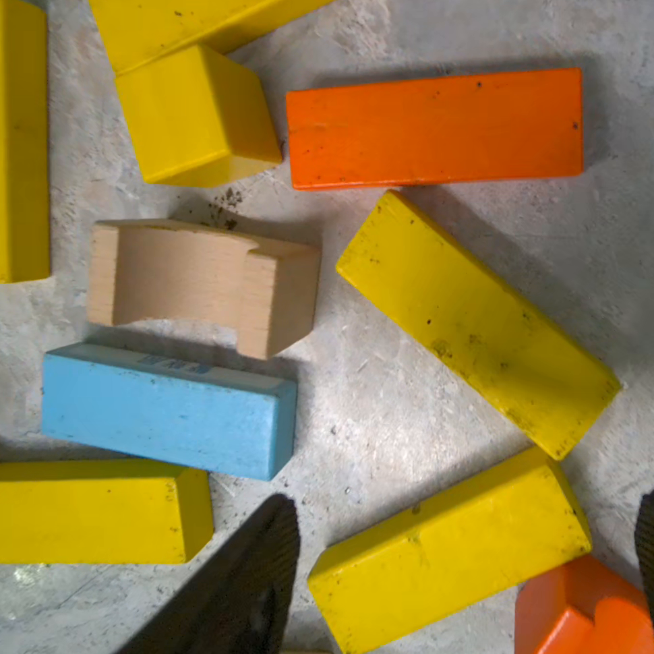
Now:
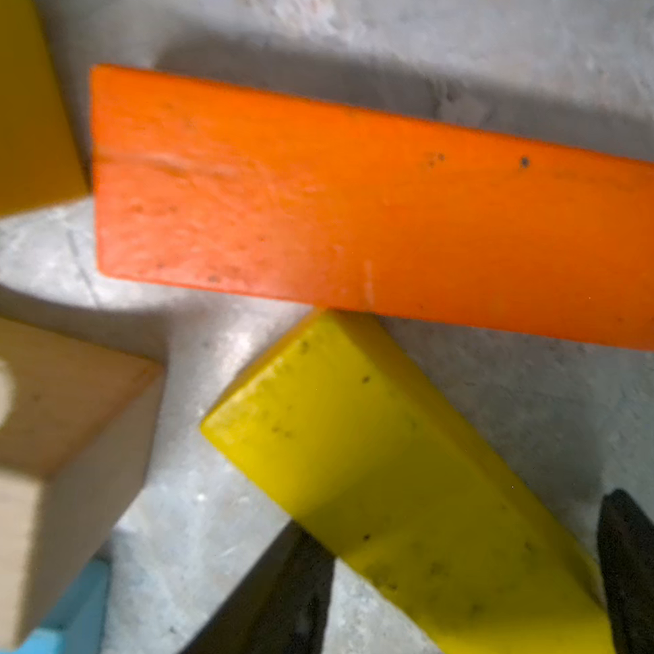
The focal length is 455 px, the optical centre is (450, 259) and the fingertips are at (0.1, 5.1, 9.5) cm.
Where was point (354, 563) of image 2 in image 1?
[425, 342]
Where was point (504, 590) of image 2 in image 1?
[518, 349]
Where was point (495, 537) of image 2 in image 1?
[503, 311]
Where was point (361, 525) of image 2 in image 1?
[423, 314]
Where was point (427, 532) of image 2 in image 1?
[462, 314]
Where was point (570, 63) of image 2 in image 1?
[508, 38]
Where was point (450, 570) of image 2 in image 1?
[481, 338]
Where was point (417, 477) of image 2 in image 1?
[453, 272]
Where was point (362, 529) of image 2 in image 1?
[425, 316]
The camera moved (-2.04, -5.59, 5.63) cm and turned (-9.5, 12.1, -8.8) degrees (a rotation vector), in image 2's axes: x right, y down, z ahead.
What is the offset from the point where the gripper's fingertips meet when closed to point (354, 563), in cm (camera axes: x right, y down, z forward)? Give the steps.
Same point in image 1: (425, 342)
Lens distortion: small
Without the rotation = (425, 342) rotated by (9.5, -12.1, 8.8) degrees = (320, 255)
Shift in y = 255 − 563 = -308 px
Pixels from centre = 255 − 259 = -4 px
Depth = (focal length × move down − pixels from centre × move ahead) / shift = (455 × (-5.59) − (-4) × 5.63) / (-308) = (-2543.45 − (-22.52)) / (-308) = -2520.93 / (-308) = 8.2 cm
Right of the camera ≈ -1.7 cm
Down from the camera ≈ 5.1 cm
Offset = (right, down, depth) − fingertips = (-1.7, 5.1, 8.2) − (0.1, 5.1, 9.5) = (-1.8, 0.0, -1.3) cm
Between the fingers? yes
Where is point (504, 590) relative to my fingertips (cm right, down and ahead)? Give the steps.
Same point in image 1: (518, 349)
Lens distortion: small
Without the rotation = (518, 349) rotated by (9.5, -12.1, 8.8) degrees = (413, 274)
Shift in y = 274 − 590 = -316 px
Pixels from centre = 274 − 259 = 15 px
Depth = (focal length × move down − pixels from centre × move ahead) / shift = (455 × (-5.59) − 15 × 5.63) / (-316) = (-2543.45 − 84.45) / (-316) = -2627.9 / (-316) = 8.3 cm
Right of the camera ≈ 1.0 cm
Down from the camera ≈ 5.6 cm
Offset = (right, down, depth) − fingertips = (1.0, 5.6, 8.3) − (0.1, 5.1, 9.5) = (0.9, 0.5, -1.2) cm
Between the fingers? yes
